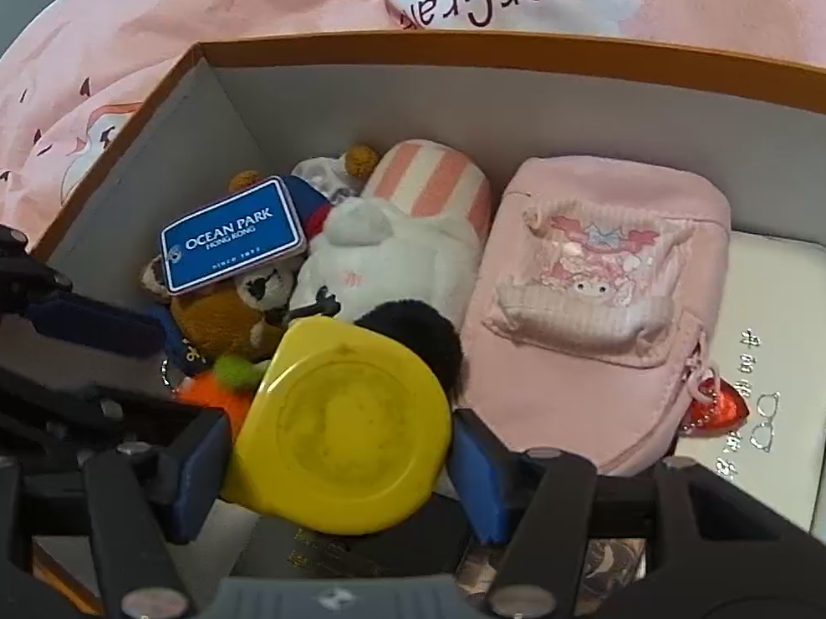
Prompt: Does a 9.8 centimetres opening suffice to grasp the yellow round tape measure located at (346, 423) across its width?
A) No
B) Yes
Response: B

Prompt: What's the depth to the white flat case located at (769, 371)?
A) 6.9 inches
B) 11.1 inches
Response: A

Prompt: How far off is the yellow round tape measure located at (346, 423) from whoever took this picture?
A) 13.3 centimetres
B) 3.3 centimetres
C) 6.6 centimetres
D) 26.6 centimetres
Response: A

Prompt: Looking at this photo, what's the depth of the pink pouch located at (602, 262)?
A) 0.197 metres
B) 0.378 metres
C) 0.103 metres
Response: A

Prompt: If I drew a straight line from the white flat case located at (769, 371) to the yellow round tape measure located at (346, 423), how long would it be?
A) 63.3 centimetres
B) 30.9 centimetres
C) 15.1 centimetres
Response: C

